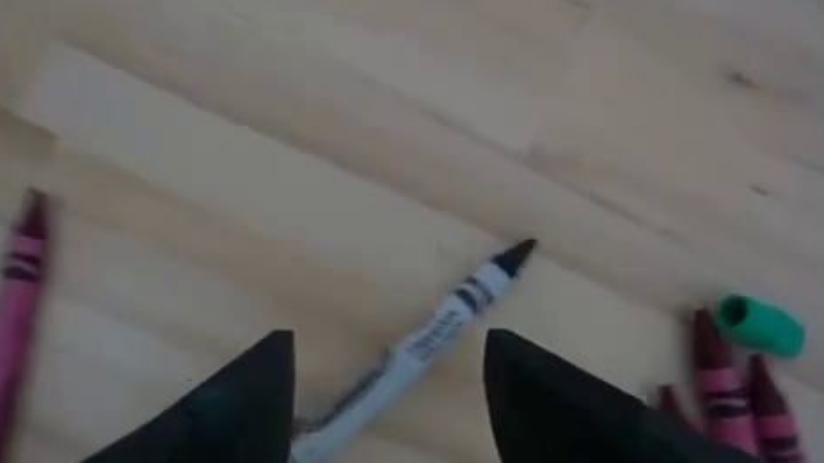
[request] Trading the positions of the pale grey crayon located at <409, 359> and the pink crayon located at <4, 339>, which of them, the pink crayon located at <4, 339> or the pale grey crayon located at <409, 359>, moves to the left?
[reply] the pale grey crayon
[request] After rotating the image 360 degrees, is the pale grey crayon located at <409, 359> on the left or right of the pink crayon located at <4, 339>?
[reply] right
